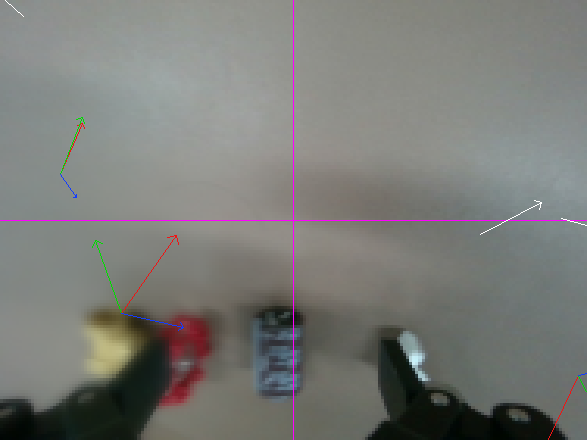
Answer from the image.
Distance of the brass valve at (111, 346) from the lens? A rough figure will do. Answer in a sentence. The brass valve at (111, 346) sits 21cm from the camera.
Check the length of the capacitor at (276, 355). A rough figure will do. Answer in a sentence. Based on the photo, the length of the capacitor at (276, 355) is estimated at 5cm.
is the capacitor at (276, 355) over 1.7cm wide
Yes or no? yes
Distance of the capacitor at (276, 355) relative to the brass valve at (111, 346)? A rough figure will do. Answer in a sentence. The brass valve at (111, 346) and the capacitor at (276, 355) sit about 10cm from each other.
